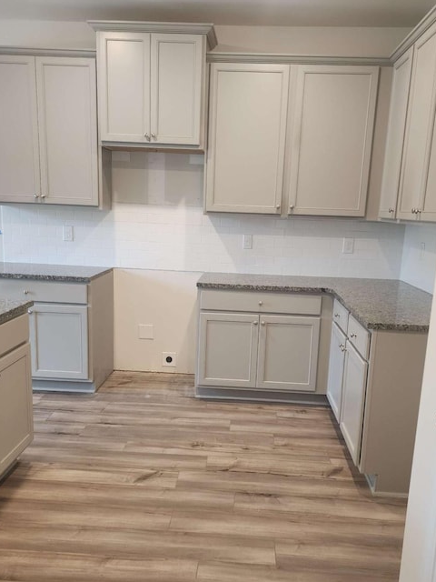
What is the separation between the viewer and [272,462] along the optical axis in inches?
104

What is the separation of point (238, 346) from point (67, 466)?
145 centimetres

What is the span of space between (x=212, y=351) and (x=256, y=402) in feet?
1.79

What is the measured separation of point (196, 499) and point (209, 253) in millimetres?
2144

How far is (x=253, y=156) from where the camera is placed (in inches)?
136

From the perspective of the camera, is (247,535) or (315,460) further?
(315,460)

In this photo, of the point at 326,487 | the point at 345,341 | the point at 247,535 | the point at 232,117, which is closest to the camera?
the point at 247,535

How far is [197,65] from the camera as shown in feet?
10.8

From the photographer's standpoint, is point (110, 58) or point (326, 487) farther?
point (110, 58)

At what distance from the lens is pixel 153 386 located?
3.79 metres

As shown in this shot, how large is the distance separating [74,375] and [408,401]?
239cm

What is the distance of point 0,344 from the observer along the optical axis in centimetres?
215

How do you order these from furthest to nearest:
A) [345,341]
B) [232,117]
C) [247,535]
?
[232,117] → [345,341] → [247,535]

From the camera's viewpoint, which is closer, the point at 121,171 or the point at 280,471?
the point at 280,471

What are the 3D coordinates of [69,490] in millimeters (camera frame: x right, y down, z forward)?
(-757, 1018, 2320)

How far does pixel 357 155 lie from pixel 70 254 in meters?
2.45

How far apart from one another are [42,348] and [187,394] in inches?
46.0

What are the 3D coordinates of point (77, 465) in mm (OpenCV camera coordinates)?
(-788, 978, 2560)

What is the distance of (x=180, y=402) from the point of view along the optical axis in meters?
3.48

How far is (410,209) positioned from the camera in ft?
9.40

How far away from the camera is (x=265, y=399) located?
141 inches

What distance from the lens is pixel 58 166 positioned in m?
3.53

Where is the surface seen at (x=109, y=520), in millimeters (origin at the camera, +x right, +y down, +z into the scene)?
(-501, 1060, 2093)
